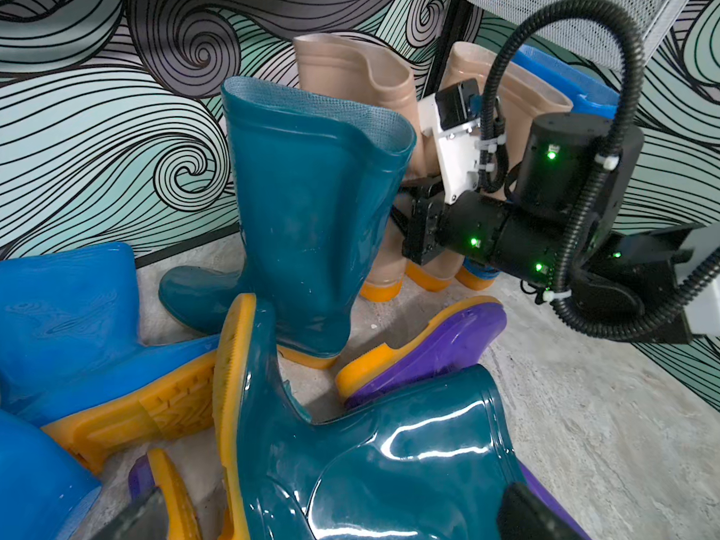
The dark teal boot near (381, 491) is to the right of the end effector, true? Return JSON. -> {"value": true}
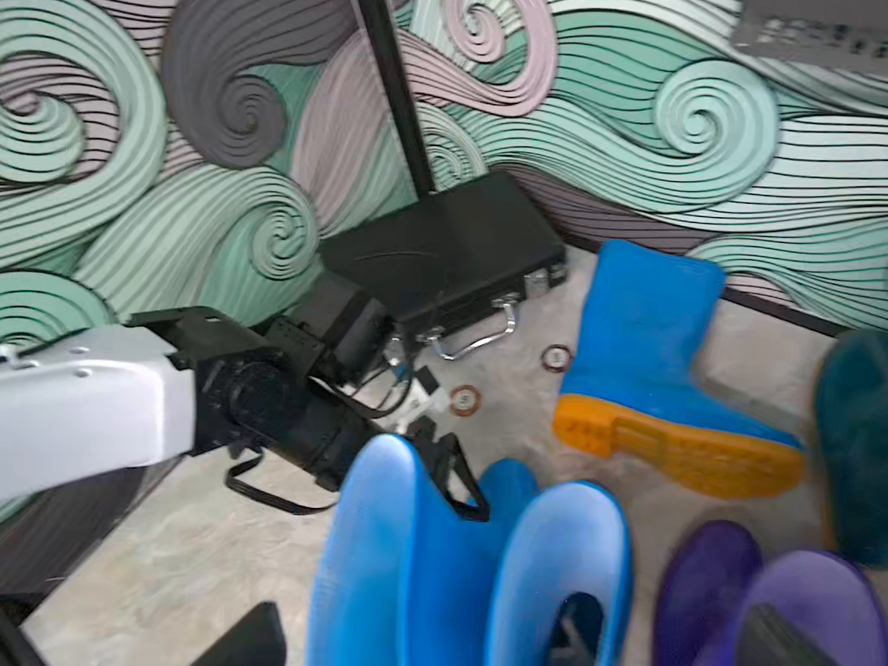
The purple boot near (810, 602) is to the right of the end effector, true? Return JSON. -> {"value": true}
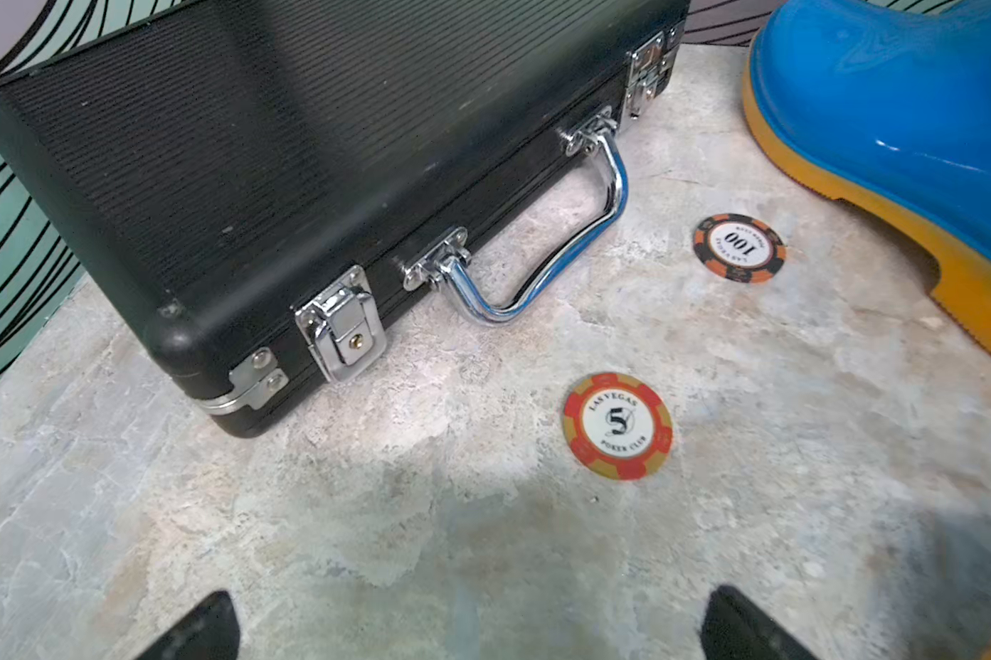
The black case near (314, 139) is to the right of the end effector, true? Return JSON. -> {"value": false}
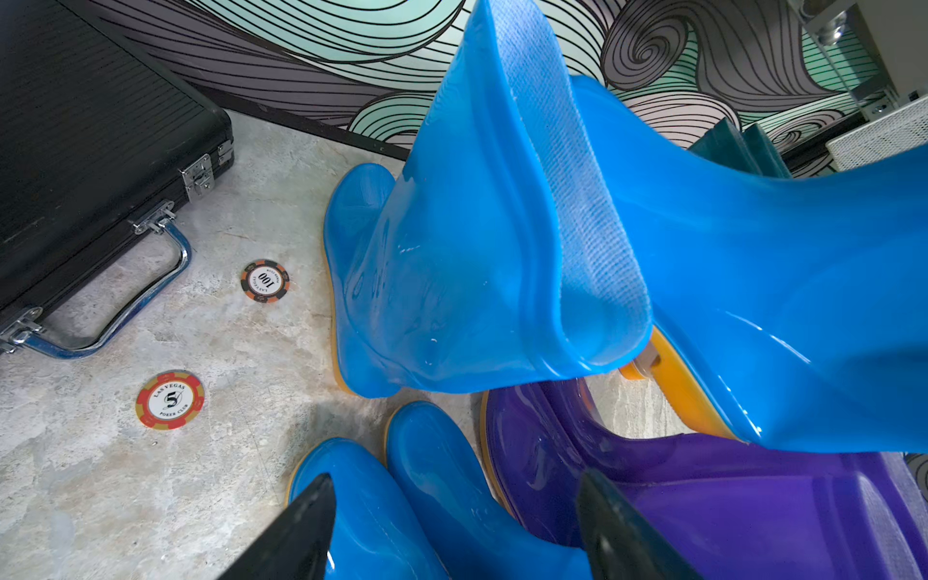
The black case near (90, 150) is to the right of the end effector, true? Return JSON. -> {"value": false}
